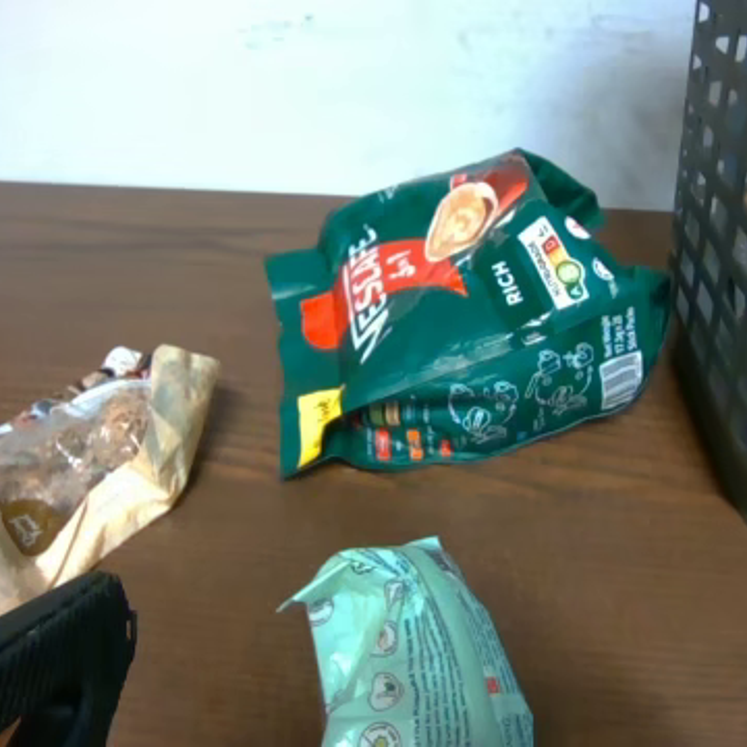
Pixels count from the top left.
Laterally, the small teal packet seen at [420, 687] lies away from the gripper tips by 0.4 inches to the left.
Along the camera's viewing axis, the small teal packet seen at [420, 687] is 7.9 inches out.
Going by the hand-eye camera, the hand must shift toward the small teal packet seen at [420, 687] down.
